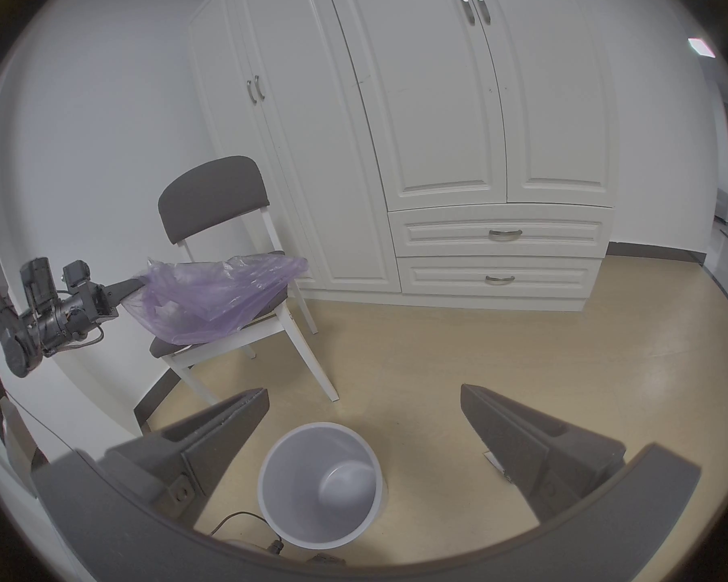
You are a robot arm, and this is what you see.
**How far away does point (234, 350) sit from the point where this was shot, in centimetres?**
96.4 cm

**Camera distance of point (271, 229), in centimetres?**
67.8 cm

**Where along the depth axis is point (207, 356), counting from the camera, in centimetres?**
41.4 cm

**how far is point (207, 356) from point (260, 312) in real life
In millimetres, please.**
200 mm

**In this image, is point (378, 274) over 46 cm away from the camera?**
yep

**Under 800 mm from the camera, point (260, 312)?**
yep

